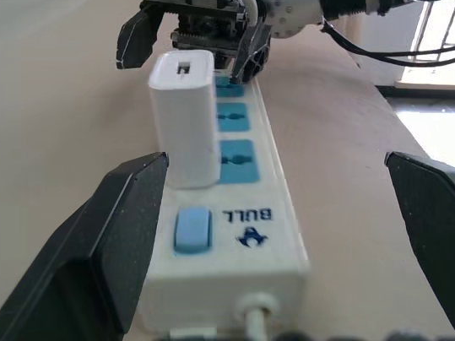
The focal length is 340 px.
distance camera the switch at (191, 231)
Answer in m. roughly 0.117 meters
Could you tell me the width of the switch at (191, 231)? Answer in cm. roughly 1.3 centimeters
